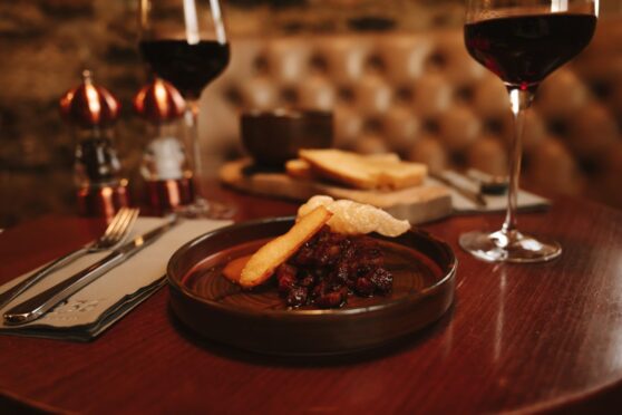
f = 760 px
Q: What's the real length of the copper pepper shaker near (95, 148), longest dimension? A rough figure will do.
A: 135 mm or so.
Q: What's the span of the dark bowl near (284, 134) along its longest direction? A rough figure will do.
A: My estimate is 91 mm.
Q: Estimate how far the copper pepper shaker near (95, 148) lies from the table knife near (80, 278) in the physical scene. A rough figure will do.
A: Close to 231 mm.
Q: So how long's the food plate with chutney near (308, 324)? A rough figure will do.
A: About 162 mm.
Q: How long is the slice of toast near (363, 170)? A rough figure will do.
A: 113 mm or so.
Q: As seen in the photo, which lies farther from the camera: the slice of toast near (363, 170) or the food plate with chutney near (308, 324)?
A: The slice of toast is further away.
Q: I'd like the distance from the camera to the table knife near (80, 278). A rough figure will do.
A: I'd say 494 mm.
